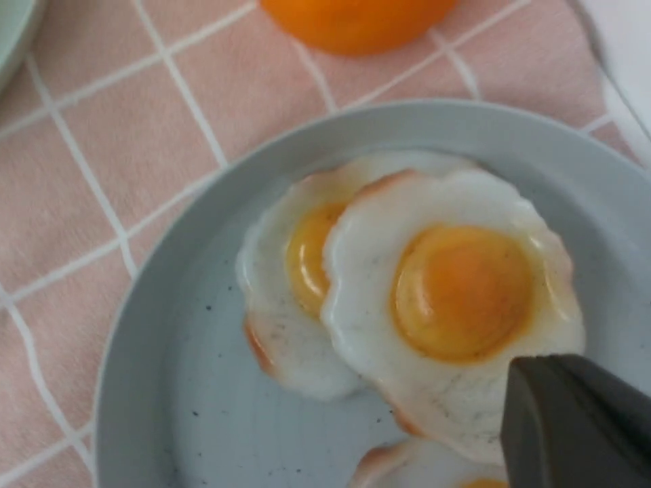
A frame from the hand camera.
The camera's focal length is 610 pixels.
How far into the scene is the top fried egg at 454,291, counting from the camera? Maybe 16.8 centimetres.
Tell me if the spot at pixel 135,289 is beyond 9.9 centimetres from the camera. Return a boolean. true
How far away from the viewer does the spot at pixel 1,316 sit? 19.4 centimetres.
